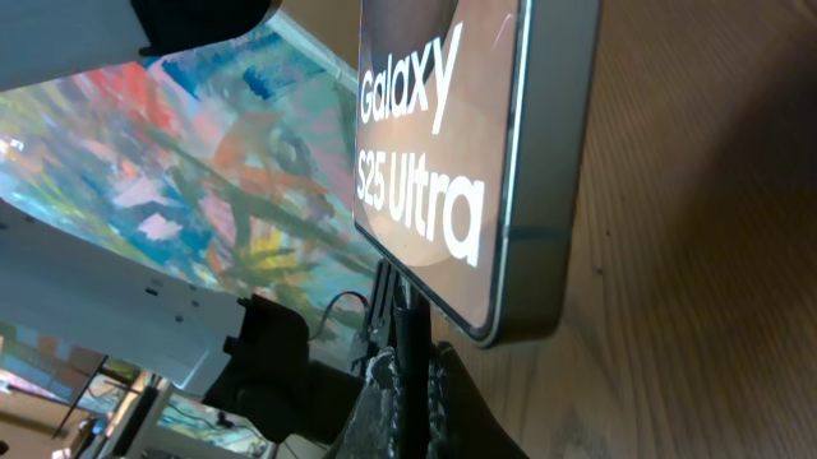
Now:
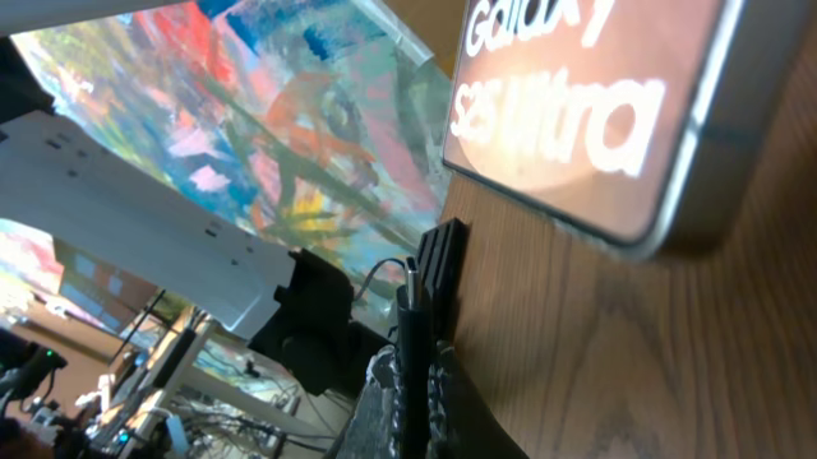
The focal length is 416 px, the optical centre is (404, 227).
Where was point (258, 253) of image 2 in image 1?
[204, 305]
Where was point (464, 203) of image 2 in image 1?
hidden
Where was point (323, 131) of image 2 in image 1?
[273, 169]
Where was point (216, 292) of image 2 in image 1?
[162, 351]
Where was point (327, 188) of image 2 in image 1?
[283, 224]
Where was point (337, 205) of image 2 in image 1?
[295, 240]
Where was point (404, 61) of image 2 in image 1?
[345, 95]
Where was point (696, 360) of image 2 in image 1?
[631, 359]
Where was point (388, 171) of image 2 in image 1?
[343, 201]
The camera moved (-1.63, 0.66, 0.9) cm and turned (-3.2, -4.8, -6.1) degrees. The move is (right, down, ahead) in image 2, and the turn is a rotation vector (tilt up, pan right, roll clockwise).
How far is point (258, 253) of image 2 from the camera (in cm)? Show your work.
Same point in image 1: (204, 305)
Lens distortion: small
Corrected for the turn = (204, 305) rotated by (3.2, 4.8, 6.1) degrees = (241, 260)
Parallax in x = 241 − 258 = -17 px
Pixels from centre = 241 − 404 = -163 px
Depth = (focal length × move right − pixels from centre × move ahead) ÷ parallax = (416 × (-1.63) − (-163) × 0.9) ÷ (-17) = (-678.08 − (-146.7)) ÷ (-17) = -531.38 ÷ (-17) = 31.3 cm
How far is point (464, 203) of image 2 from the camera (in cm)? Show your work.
Same point in image 1: hidden, so can't triangulate
Depth ≈ 55.9 cm
